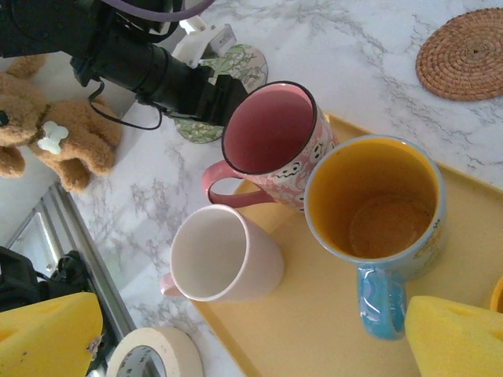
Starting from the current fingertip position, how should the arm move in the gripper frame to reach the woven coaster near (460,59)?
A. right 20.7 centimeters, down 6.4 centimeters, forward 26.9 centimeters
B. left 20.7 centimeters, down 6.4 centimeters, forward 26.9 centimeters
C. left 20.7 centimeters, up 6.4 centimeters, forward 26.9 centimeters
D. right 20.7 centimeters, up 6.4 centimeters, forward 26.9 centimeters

D

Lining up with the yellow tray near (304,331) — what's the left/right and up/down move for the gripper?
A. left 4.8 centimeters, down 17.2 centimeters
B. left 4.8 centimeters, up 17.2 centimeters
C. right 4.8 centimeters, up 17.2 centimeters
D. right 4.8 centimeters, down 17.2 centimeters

D

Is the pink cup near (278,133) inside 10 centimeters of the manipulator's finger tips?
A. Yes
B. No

B

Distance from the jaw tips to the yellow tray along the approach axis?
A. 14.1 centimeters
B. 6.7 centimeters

A

